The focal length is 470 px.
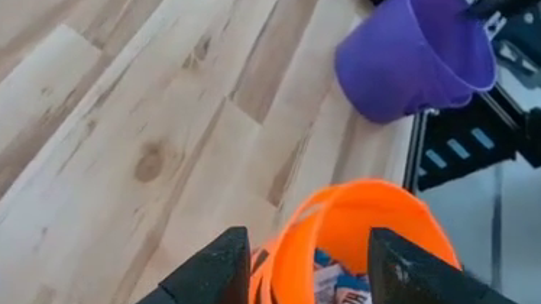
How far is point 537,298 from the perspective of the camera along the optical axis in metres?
2.443

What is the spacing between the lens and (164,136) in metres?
0.363

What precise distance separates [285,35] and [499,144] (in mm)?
441

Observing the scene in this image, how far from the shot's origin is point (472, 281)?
0.255ft

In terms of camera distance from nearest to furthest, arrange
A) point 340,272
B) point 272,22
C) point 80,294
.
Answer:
1. point 80,294
2. point 340,272
3. point 272,22

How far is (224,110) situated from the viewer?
16.13 inches

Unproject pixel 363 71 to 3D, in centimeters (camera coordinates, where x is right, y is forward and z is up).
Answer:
(9.9, 49.9, 8.5)

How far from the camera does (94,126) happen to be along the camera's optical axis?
1.087 ft

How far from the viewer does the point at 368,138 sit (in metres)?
0.522

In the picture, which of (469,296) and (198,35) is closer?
(469,296)

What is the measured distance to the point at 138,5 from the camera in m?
0.396

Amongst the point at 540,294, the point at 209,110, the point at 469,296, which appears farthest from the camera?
the point at 540,294

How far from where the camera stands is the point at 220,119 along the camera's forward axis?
0.404 metres

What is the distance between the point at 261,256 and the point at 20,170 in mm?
163

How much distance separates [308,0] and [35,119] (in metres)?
0.352

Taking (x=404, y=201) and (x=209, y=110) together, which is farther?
(x=209, y=110)

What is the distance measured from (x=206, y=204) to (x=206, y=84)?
109 millimetres

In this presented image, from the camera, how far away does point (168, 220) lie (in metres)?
0.338

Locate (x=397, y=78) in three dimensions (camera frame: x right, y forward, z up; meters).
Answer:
(0.127, 0.474, 0.073)

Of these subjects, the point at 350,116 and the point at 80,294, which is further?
the point at 350,116

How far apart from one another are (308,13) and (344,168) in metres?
0.189

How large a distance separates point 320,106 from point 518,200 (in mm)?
2688

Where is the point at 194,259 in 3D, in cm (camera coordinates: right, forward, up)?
(-1.4, 8.5, -2.0)
